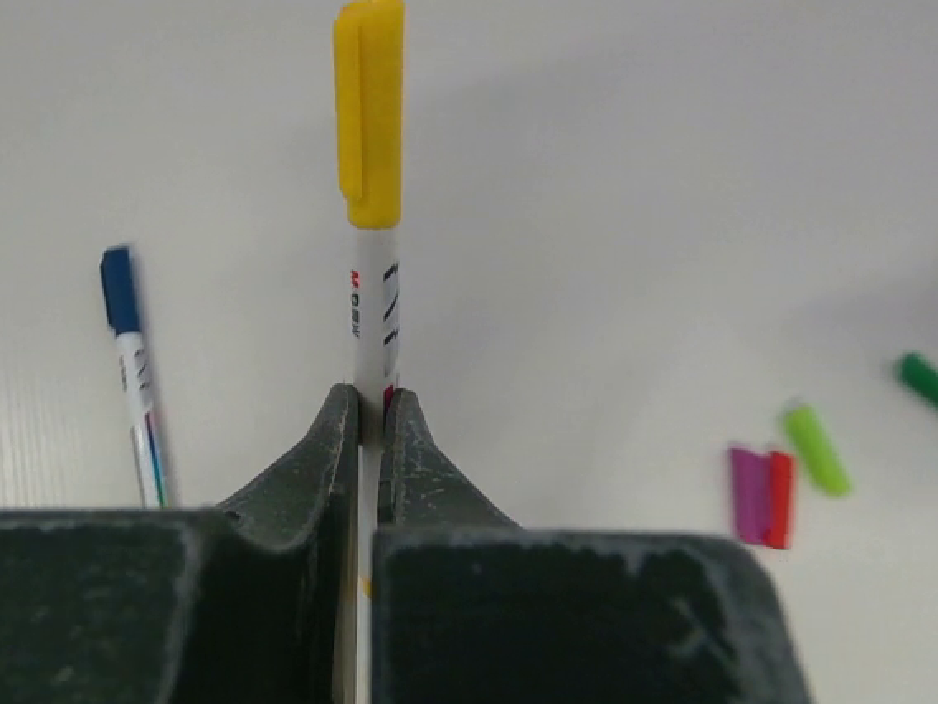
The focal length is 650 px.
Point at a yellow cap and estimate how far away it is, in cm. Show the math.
Location: (367, 30)
Endpoints: (337, 112), (400, 113)
Size in the image = √((400 - 337)² + (113 - 112)²) = 63 px
Actual size ≈ 1.2 cm
Distance = focal length · actual size / size in the image = 650 · 1.2 / 63 = 12.4 cm
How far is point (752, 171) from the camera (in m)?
0.351
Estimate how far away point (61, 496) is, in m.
0.259
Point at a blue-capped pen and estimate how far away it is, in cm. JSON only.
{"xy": [118, 273], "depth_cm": 28.4}
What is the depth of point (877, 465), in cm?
30.2
